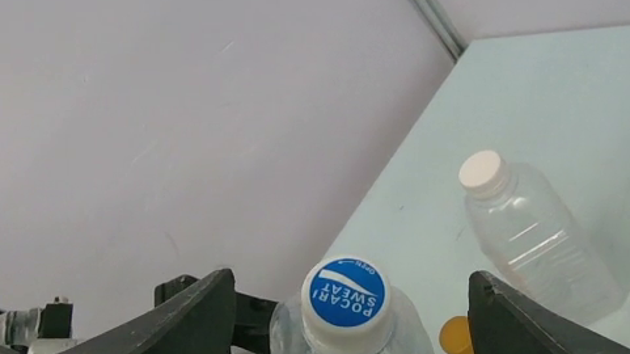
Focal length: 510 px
(1) With x increasing rightward, is the step dx from the white-capped bottle @ <538, 241> to the image centre positive?
Solution: no
(2) An arrow in the image starts at the blue cap @ <346, 291> and ends at the white-capped bottle @ <538, 241>. Ignoring vertical movement, which way does it point, left or right?
Solution: right
(3) If you ran a tape measure from the lens to each object, which of the white-capped bottle @ <538, 241> or the blue cap @ <346, 291> would give the smaller reading?
Solution: the blue cap
